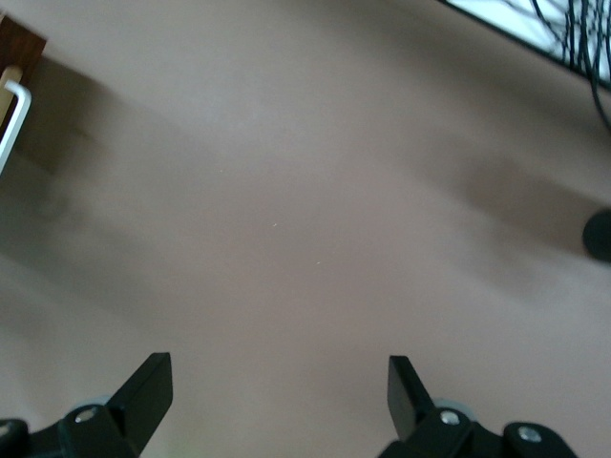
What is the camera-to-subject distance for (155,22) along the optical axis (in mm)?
629

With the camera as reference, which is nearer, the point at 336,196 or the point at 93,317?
the point at 336,196

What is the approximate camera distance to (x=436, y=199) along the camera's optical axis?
0.613 meters

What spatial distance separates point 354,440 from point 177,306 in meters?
0.395

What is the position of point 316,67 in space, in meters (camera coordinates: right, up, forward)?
(0.014, 0.273, 0.614)

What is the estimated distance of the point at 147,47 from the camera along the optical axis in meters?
0.633

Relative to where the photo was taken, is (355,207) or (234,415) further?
(234,415)

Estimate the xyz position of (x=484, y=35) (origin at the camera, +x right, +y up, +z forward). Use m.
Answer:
(0.285, 0.315, 0.591)

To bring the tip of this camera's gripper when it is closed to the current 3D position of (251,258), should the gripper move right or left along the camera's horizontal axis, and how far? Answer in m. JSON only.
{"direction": "left", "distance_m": 0.087}

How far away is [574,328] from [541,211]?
20.5 centimetres

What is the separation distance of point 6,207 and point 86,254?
173 mm

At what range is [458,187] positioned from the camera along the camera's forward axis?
0.609 metres

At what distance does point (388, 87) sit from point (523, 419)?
60.8cm

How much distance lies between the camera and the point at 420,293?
2.052 feet

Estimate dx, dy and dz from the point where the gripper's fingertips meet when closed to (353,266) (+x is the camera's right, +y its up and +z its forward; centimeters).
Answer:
(8.9, -0.2, 46.7)

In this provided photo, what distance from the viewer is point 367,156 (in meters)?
0.617

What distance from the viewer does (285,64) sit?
0.617 metres

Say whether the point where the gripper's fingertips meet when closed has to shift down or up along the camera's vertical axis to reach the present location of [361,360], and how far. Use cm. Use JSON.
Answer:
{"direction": "down", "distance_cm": 16.6}

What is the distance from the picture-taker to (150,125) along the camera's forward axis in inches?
25.25

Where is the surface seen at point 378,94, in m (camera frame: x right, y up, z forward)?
(0.117, 0.224, 0.610)

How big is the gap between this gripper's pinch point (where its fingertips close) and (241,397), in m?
0.564

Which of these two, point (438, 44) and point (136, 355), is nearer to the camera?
point (438, 44)

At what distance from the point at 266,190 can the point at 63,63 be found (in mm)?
426

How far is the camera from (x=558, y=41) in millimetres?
582

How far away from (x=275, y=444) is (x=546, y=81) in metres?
0.770
